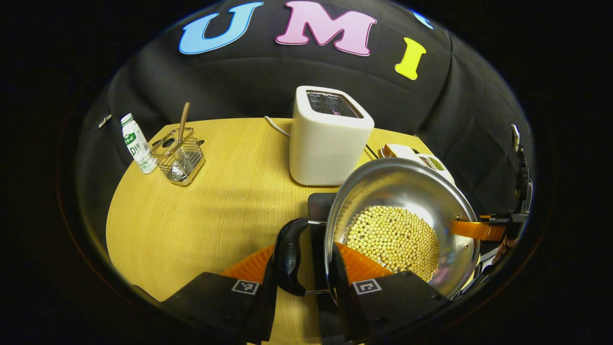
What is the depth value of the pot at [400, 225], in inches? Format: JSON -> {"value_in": 7.9}
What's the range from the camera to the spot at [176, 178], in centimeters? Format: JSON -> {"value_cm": 25.2}
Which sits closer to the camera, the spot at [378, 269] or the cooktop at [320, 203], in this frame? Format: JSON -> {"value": "spot at [378, 269]"}
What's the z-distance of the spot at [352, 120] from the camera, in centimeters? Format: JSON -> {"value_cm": 20.8}
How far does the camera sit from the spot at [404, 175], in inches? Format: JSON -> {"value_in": 8.3}
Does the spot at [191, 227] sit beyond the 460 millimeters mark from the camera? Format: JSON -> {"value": false}
